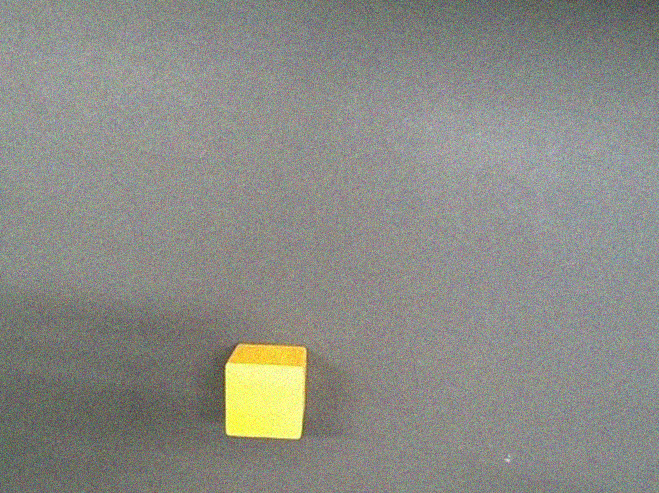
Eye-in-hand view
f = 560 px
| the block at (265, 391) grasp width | 2.1in |
